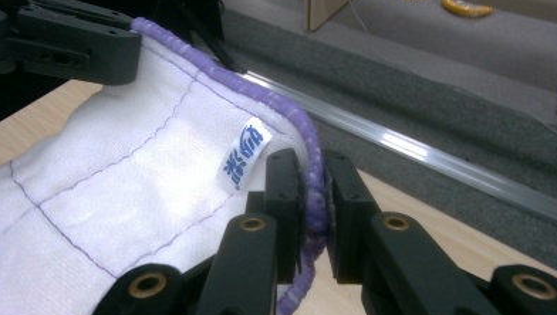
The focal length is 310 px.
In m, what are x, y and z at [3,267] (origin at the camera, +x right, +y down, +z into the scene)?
(-0.091, 0.036, 0.101)

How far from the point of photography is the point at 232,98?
0.402ft

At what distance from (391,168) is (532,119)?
24.44 inches

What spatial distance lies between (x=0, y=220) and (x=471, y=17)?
2.03 metres

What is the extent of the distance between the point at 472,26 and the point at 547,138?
75.3cm

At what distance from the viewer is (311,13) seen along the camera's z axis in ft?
5.02

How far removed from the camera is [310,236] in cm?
8.6

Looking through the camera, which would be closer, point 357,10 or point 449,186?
point 449,186

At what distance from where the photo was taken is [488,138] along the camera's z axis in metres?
1.15

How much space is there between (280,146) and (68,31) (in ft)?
0.26

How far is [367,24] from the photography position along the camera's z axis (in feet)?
5.34

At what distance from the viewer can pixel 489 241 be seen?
0.983 feet

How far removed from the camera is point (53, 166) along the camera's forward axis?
0.12 meters

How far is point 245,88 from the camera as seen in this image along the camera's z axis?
0.12m

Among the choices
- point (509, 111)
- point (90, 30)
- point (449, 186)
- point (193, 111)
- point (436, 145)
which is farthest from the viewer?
point (509, 111)

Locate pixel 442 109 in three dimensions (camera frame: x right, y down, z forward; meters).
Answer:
(0.666, -0.193, 1.250)

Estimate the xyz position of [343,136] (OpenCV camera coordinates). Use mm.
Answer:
(250, -80, 1199)

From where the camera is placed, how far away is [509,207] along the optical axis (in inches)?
39.07

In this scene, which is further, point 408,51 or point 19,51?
point 408,51

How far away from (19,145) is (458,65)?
158.9 cm

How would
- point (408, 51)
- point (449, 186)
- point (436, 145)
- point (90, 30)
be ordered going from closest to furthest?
1. point (90, 30)
2. point (449, 186)
3. point (436, 145)
4. point (408, 51)

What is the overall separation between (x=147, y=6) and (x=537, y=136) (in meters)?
1.61

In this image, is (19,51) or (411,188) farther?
(411,188)
